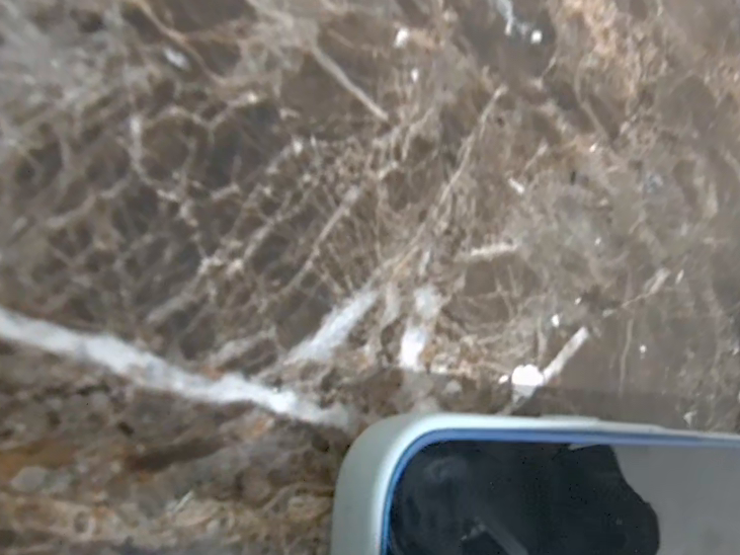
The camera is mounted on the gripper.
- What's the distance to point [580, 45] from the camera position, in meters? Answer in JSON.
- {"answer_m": 0.163}
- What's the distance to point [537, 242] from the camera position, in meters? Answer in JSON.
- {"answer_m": 0.147}
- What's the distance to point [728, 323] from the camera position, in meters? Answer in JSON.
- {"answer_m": 0.198}
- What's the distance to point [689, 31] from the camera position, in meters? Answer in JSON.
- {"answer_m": 0.197}
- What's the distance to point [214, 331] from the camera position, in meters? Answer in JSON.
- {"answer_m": 0.100}
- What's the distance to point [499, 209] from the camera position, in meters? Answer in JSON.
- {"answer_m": 0.141}
